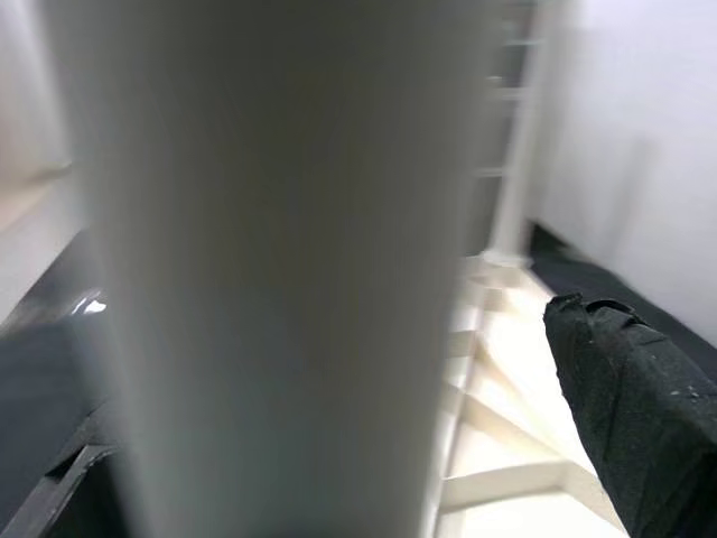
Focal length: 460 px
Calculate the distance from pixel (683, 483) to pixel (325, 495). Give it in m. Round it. 0.05
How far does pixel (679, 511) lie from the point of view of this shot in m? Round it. 0.06
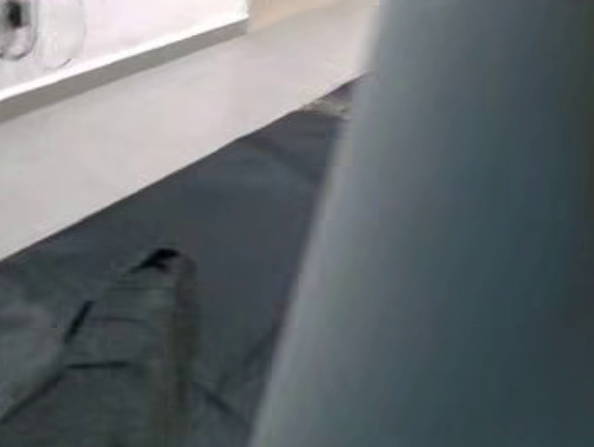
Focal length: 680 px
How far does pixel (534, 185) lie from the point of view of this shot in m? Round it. 0.05
